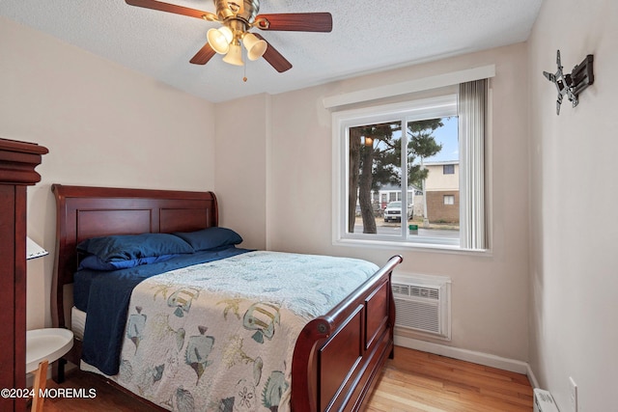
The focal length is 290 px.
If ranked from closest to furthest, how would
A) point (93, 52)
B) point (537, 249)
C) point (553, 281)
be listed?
point (553, 281) < point (537, 249) < point (93, 52)

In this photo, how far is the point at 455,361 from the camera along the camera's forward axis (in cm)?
238

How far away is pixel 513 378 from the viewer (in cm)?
214

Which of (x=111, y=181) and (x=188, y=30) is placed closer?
(x=188, y=30)

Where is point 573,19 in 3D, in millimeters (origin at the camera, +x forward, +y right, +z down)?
(1361, 1255, -885)

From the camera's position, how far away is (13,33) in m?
2.02

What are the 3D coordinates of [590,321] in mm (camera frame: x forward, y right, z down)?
(1190, 1169, 481)

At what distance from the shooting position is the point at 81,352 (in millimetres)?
1961

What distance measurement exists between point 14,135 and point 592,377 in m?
3.54

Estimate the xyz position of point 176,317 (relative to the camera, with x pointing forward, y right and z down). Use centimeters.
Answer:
(156, -72, 61)

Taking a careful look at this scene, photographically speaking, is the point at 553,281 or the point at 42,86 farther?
the point at 42,86

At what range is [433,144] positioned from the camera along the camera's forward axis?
2689mm

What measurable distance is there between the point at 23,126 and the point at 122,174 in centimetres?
73

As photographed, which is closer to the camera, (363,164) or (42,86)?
(42,86)

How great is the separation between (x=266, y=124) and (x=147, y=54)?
1.29 metres

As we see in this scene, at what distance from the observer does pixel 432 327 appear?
2.46 metres

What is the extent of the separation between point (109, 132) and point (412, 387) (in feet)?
10.6

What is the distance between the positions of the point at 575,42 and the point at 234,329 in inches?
83.0

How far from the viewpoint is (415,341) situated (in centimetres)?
257

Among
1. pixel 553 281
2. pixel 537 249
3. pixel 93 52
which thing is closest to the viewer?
pixel 553 281

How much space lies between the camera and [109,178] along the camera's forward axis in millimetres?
2561

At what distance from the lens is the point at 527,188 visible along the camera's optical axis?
2176 mm

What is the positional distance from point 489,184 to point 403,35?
1349 mm
